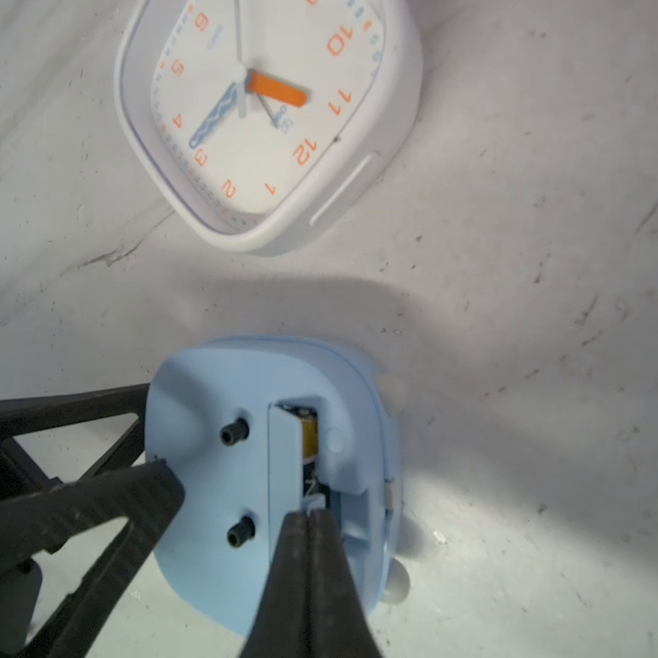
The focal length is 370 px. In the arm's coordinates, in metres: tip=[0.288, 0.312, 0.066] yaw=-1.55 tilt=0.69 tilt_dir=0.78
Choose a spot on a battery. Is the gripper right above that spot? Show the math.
Battery: at (311, 445)
Spot straight below the gripper: (372, 468)
Gap right in the picture ≈ -0.004 m
Gap up in the picture ≈ 0.018 m
Picture right, in the arm's axes = (cos(yaw), sin(yaw)) = (cos(-1.55), sin(-1.55)) = (0.021, -1.000)
Picture up, in the arm's axes = (-sin(yaw), cos(yaw)) = (1.000, 0.021)
Move = gap right * picture right + gap up * picture up = -0.004 * (0.021, -1.000) + 0.018 * (1.000, 0.021) = (0.018, 0.004) m
Target = tip + move = (0.288, 0.312) + (0.018, 0.004) = (0.306, 0.316) m
Distance to move = sqrt(0.018^2 + 0.004^2) = 0.018 m
Lined up (within 0.02 m)? 0.018 < 0.02, so yes
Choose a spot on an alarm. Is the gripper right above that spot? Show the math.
Alarm: at (206, 399)
Spot straight below the gripper: (372, 468)
Gap right in the picture ≈ -0.042 m
Gap up in the picture ≈ 0.027 m
Picture right, in the arm's axes = (cos(yaw), sin(yaw)) = (cos(-1.55), sin(-1.55)) = (0.021, -1.000)
Picture up, in the arm's axes = (-sin(yaw), cos(yaw)) = (1.000, 0.021)
Move = gap right * picture right + gap up * picture up = -0.042 * (0.021, -1.000) + 0.027 * (1.000, 0.021) = (0.026, 0.043) m
Target = tip + move = (0.288, 0.312) + (0.026, 0.043) = (0.314, 0.355) m
Distance to move = sqrt(0.026^2 + 0.043^2) = 0.050 m
Lined up (within 0.02 m)? 0.050 >= 0.02, so no
